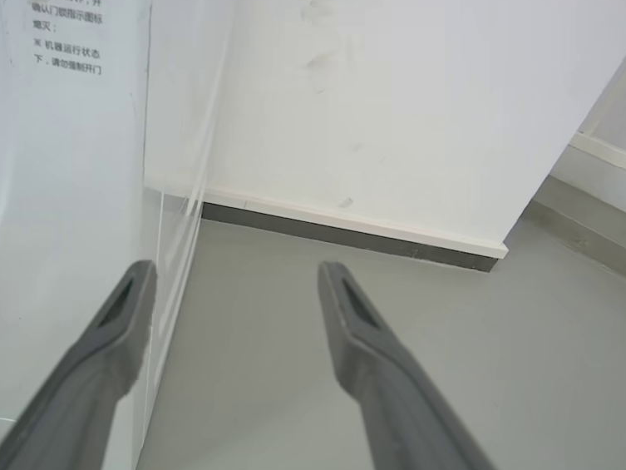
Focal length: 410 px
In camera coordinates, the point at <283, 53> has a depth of 747 millimeters.
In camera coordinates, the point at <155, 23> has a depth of 173 millimeters.
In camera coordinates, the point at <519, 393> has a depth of 749 millimeters.
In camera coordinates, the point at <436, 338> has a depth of 805 millimeters.
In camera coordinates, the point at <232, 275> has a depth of 795 millimeters.
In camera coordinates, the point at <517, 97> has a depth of 833 millimeters.
